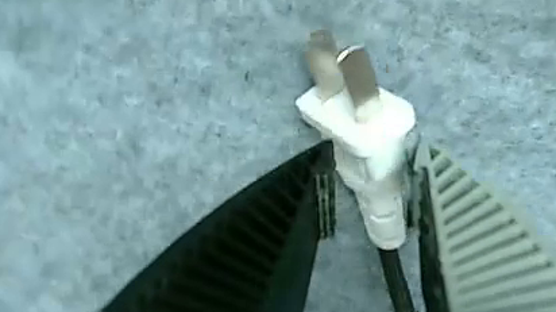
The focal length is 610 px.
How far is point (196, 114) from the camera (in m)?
0.140
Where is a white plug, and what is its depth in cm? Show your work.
Pixel: (366, 119)
Edge pixels: (313, 33), (403, 194)
Span in the image = √((403 - 313)² + (194 - 33)²) = 184 px
Real span ≈ 4.1 cm
Depth = focal length × real span / span in the image = 610 × 4.1 / 184 = 13.6 cm
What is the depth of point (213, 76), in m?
0.136
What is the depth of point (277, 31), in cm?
13.3
